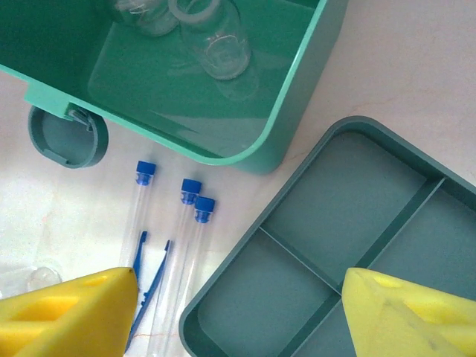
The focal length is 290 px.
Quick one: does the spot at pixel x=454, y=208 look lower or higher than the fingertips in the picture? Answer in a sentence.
The spot at pixel x=454, y=208 is higher in the picture.
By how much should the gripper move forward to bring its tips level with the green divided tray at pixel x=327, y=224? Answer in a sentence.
The gripper's remaining advance to be level with the green divided tray at pixel x=327, y=224 is 11.6 cm.
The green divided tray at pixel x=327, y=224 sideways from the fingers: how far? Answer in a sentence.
To line the gripper up with the green divided tray at pixel x=327, y=224, it needs to move 6.7 cm to the right.
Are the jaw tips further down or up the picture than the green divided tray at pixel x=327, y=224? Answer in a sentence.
In the picture, the jaw tips appear further down.
